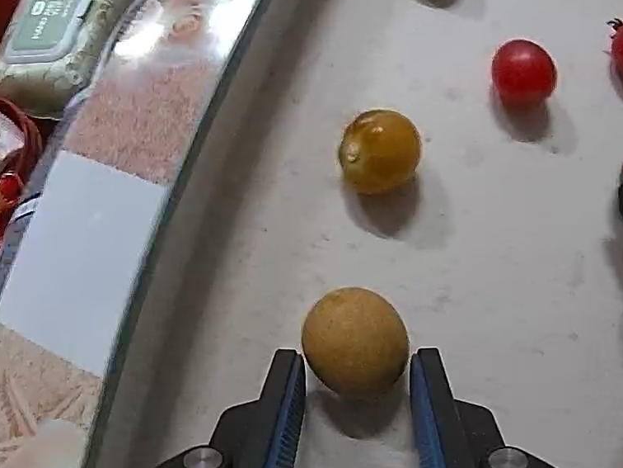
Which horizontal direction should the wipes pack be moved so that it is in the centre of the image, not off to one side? right
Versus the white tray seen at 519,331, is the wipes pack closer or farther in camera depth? farther
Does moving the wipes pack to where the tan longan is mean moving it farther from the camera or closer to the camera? closer
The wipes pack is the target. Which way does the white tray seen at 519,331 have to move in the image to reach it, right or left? left
